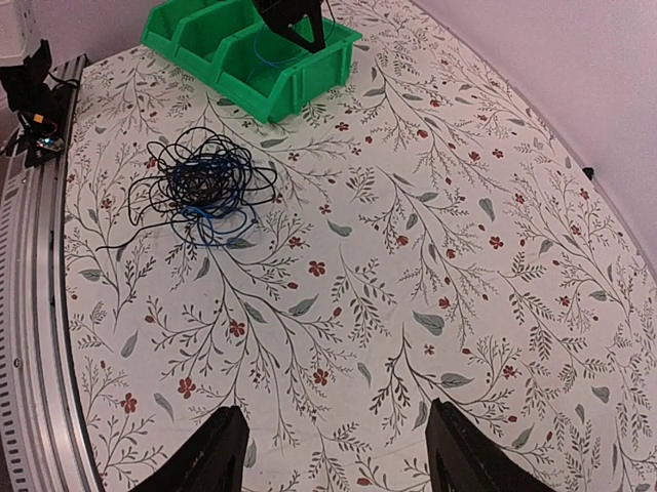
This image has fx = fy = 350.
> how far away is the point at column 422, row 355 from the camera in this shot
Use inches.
about 12.0 inches
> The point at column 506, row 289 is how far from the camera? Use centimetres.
about 33.5 centimetres
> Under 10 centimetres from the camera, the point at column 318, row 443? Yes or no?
no
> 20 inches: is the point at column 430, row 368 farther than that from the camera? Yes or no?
no
